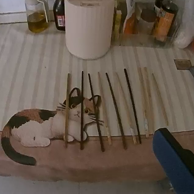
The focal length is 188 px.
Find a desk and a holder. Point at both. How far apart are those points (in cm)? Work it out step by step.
Desk: at (12, 62), depth ≈ 60.5 cm
Holder: at (90, 22), depth ≈ 49.2 cm
Difference across the image ≈ 27.0 cm
Depth difference = 60.5 − 49.2 = 11.3 cm
Total distance = √(difference across the image² + depth difference²) = √(27.0² + 11.3²) = 29.3 cm
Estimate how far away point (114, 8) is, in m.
0.549
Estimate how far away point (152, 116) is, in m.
0.482
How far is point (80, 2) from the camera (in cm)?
47.3
